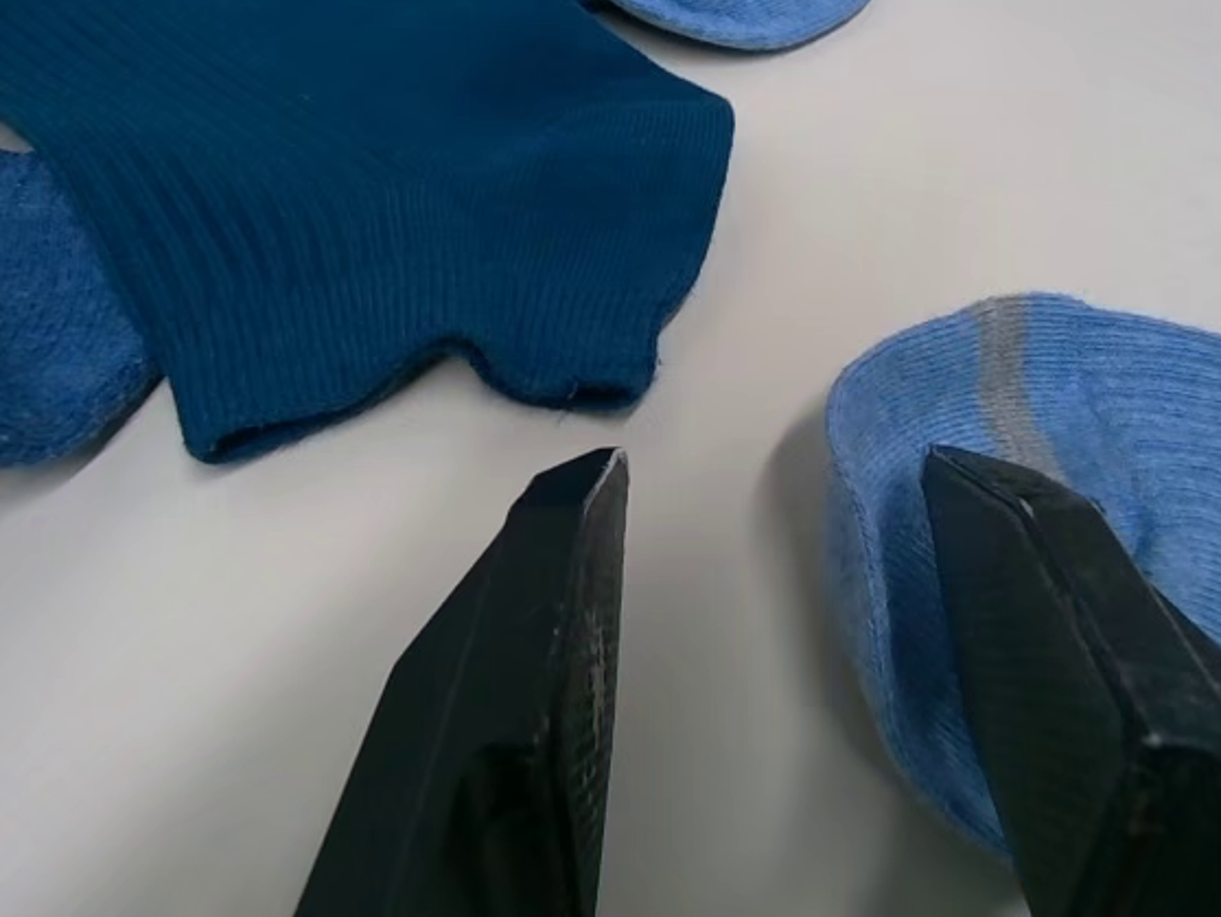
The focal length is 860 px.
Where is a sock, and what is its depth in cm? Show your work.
Position in the image: (353, 156)
Opposite edges: (55, 164), (725, 164)
Size in the image = 725 - 55 = 670 px
Actual size ≈ 9.5 cm
Depth = focal length · actual size / size in the image = 860 · 9.5 / 670 = 12.2 cm
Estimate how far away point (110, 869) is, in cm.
8.3
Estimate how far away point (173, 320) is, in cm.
10.8
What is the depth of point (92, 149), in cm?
12.1
